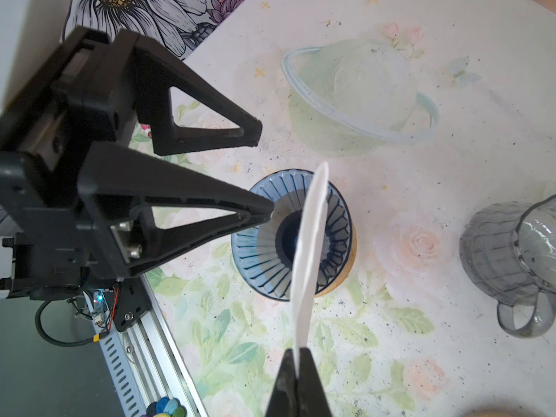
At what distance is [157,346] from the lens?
39.9 centimetres

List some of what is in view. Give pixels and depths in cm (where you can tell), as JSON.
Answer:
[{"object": "desk", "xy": [463, 117], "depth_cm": 32.3}, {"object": "blue ribbed glass dripper", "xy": [256, 256]}]

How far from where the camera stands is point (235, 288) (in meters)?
0.378

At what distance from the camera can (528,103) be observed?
30.1 centimetres

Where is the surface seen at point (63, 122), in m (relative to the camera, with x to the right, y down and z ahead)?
(-0.085, -0.032, 0.107)

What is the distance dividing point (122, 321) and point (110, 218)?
0.422m

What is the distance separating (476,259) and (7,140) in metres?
0.356

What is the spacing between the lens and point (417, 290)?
293 millimetres

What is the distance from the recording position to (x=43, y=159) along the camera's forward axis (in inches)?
3.69

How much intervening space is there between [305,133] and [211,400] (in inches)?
15.94

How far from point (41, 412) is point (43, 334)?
132mm

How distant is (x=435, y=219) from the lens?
0.305m

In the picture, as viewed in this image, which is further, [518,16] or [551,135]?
[518,16]

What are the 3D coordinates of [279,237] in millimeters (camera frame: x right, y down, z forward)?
(2, 27, 236)

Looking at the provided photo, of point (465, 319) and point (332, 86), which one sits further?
point (332, 86)

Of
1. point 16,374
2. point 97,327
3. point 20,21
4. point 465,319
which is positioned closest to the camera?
point 20,21

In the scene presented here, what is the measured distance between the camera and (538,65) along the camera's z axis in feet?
1.008

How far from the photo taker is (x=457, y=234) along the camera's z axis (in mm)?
293
